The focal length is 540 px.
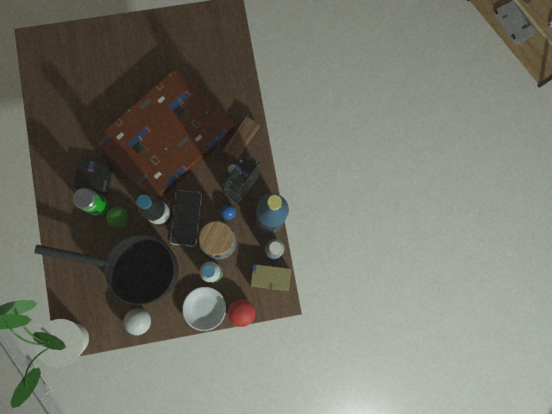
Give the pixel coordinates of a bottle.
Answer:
[153,210]

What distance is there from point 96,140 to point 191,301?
487mm

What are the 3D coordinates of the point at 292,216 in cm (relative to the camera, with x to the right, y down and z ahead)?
(7.5, 4.0, 241.1)

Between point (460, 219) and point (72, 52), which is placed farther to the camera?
point (460, 219)

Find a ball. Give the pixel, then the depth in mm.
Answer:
(228, 211), 1410 mm

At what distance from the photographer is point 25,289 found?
7.589 ft

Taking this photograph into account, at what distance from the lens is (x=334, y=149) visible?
2.463 meters

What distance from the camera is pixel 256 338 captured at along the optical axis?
2327 mm

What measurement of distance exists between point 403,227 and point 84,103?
149.7cm

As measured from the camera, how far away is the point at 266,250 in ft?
4.467

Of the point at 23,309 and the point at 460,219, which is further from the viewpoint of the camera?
the point at 460,219

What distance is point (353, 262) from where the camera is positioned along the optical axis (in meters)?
2.393

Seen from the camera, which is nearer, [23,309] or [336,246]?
[23,309]

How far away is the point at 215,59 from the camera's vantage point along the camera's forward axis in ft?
4.953

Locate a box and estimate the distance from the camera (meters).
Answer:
(166, 134), 1.419 meters

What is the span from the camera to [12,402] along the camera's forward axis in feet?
3.360

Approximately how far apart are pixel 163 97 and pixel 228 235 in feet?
1.393

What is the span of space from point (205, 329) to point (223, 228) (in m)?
0.277

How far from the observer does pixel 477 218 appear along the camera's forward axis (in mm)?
2447

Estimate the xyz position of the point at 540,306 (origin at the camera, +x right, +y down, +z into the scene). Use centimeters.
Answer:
(117.5, 44.3, 240.2)
